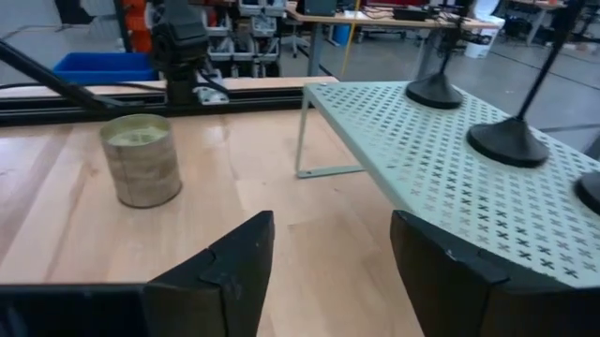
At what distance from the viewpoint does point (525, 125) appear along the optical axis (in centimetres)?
26.6

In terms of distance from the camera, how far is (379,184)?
9.31 inches

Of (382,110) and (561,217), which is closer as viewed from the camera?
(561,217)

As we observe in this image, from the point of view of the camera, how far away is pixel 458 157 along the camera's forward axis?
25.9 cm

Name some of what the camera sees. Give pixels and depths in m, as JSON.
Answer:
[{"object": "shelf", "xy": [441, 178], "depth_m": 0.231}, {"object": "tin", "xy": [142, 159], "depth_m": 0.327}]

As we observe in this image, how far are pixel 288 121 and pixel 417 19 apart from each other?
7.317 feet

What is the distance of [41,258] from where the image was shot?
29.4 centimetres

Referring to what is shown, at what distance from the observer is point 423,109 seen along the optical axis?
340mm

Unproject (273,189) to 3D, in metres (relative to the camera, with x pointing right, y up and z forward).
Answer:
(-0.038, -0.025, 0.415)

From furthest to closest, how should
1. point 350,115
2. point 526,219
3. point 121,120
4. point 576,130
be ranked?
point 576,130 > point 121,120 > point 350,115 > point 526,219

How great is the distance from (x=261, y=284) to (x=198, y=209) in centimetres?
30.5

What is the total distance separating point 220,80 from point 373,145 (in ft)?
1.56

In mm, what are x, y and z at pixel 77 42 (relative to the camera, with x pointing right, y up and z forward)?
(-2383, 1370, 3196)

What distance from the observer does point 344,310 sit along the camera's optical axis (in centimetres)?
28.1

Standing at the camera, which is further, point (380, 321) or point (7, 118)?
point (7, 118)

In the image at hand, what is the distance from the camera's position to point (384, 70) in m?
3.61

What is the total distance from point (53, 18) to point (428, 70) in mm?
4230

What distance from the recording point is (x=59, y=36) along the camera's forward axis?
3.33 meters
